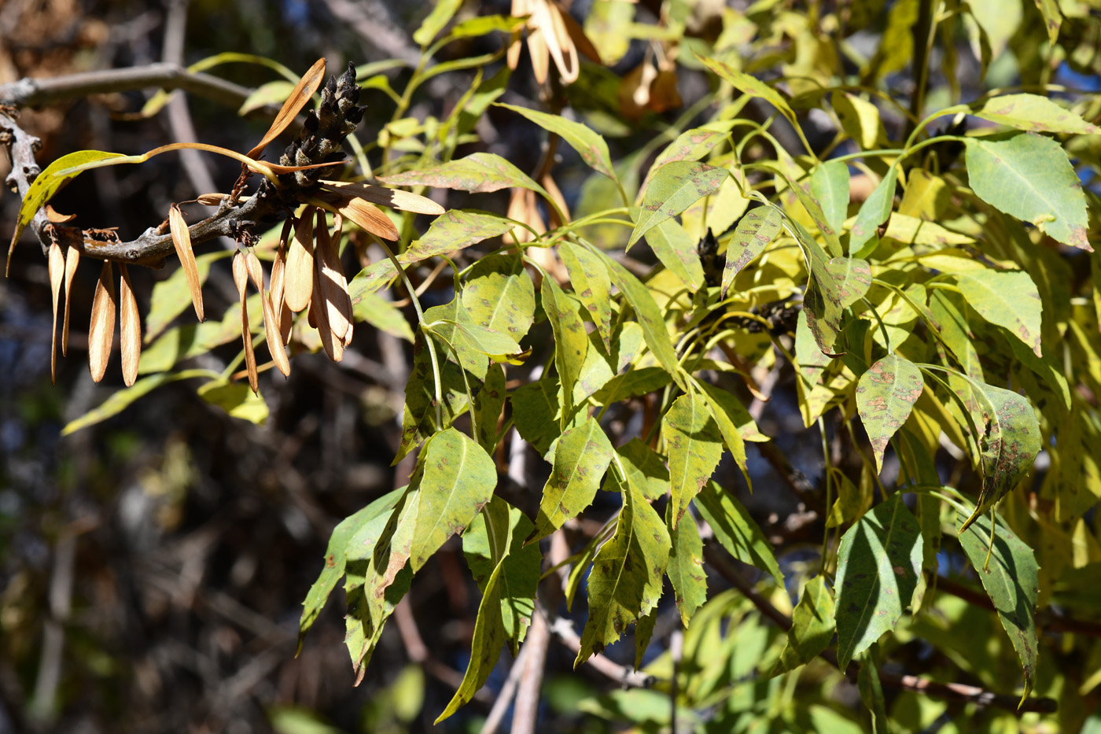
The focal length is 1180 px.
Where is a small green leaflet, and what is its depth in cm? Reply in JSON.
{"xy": [1007, 585], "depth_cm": 34.9}
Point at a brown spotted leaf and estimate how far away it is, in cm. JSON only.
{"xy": [888, 399], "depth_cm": 31.6}
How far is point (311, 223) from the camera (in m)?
0.33
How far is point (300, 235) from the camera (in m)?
0.32
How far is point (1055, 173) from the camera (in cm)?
37.6
